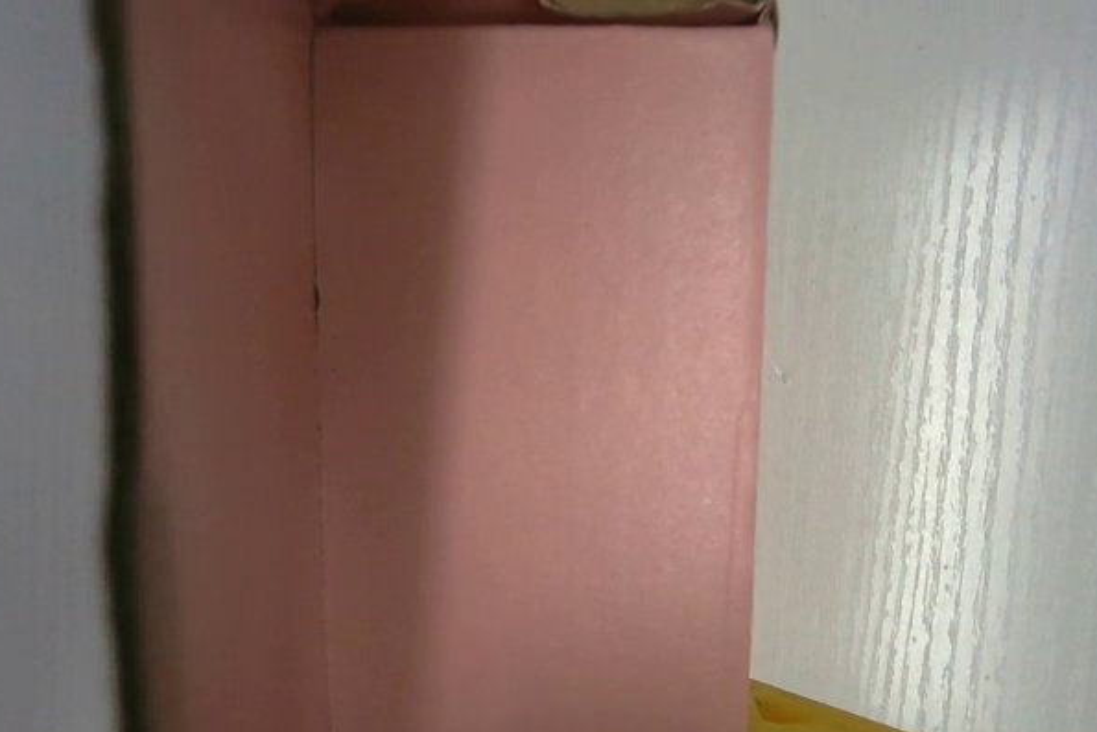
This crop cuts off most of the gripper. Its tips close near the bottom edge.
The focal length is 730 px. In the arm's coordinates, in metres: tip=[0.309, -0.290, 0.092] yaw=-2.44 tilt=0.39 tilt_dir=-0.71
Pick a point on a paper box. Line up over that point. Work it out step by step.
Paper box: at (437, 249)
Where the gripper would land: (543, 710)
Offset right in the image ≈ -0.007 m
Offset up in the image ≈ 0.054 m
Image right, in the arm's axes = (cos(yaw), sin(yaw)) = (cos(-2.44), sin(-2.44)) = (-0.764, -0.645)
Image up, in the arm's axes = (-sin(yaw), cos(yaw)) = (0.645, -0.764)
Move = offset right × image right + offset up × image up = -0.007 × (-0.764, -0.645) + 0.054 × (0.645, -0.764) = (0.040, -0.037) m
Target = tip + move = (0.309, -0.290) + (0.040, -0.037) = (0.349, -0.327) m
Length of the move = √(0.040² + (-0.037)²) = 0.054 m
Lined up before moving (within 0.02 m)? 0.054 ≥ 0.02, so no
